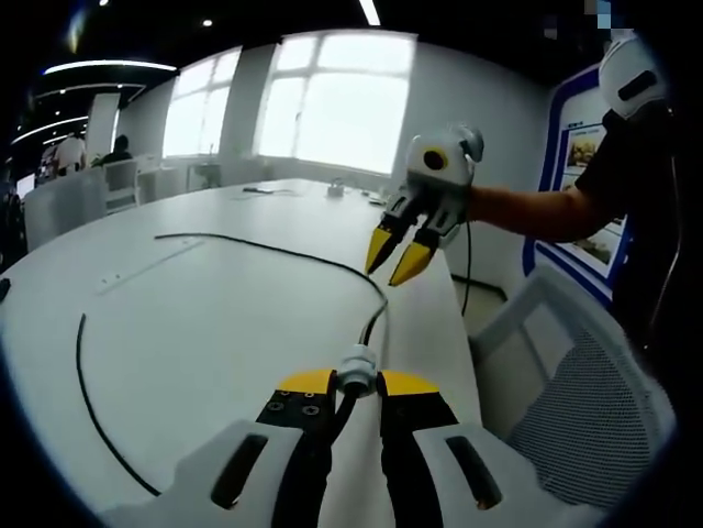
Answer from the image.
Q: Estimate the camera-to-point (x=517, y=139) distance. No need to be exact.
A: It's 6 feet away.
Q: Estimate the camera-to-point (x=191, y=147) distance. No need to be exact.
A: It's 9 feet away.
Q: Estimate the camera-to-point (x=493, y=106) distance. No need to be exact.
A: It's 5 feet away.
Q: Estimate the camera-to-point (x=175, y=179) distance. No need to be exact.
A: It's 8 feet away.
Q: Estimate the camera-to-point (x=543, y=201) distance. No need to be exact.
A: It's 1 foot away.
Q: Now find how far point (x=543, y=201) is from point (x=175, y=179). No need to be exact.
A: They're about 12 feet apart.
